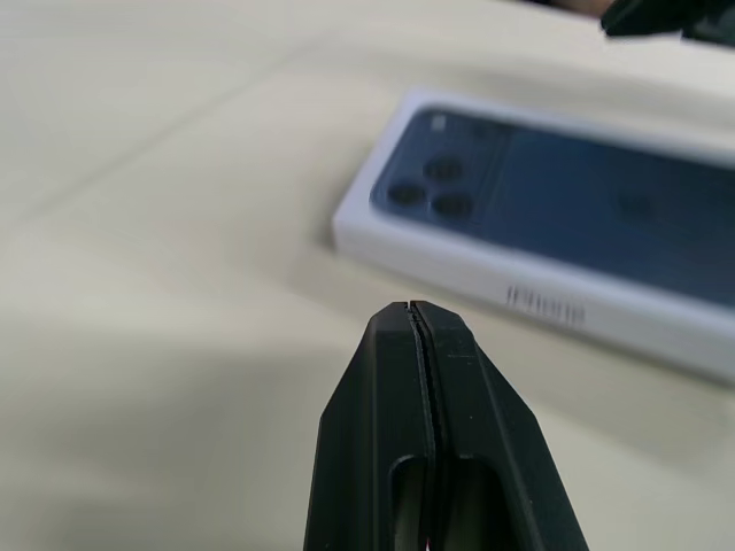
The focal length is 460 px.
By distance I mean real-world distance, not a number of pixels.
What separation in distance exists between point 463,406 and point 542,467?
12 millimetres

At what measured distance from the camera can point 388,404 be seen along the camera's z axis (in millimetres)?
62

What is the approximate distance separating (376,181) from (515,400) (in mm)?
133

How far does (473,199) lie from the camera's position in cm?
17.2

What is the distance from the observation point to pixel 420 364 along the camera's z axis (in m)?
0.07

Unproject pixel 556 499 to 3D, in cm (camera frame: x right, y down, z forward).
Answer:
(2.3, 2.7, 5.5)

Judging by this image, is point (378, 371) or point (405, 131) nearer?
point (378, 371)

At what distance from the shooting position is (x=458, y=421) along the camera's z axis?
6.0 centimetres

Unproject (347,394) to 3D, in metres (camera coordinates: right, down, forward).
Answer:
(-0.003, 0.018, 0.068)

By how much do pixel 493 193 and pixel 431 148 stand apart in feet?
0.12

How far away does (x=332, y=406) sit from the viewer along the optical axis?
0.07 meters

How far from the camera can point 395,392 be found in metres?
0.06

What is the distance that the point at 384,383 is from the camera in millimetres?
65

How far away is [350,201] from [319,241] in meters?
0.02

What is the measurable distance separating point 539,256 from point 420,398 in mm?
108

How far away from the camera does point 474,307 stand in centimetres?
16.7

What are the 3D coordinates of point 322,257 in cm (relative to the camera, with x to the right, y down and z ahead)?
(-1.8, -0.8, 18.4)

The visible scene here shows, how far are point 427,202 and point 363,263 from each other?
1.36 inches

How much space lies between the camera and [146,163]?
0.739 ft
